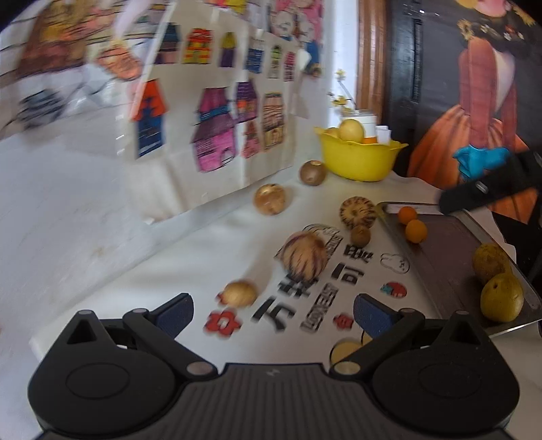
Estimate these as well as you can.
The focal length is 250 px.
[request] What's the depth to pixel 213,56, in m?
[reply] About 0.243 m.
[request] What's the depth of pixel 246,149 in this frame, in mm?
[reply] Close to 355 mm.
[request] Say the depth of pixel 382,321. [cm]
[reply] Approximately 10.0 cm.
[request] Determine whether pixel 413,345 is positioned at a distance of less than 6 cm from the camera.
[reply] Nope.
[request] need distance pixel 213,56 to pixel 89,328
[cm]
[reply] About 30.5 cm, straight-line.
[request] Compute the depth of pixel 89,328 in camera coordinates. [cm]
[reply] Roughly 7.3 cm.
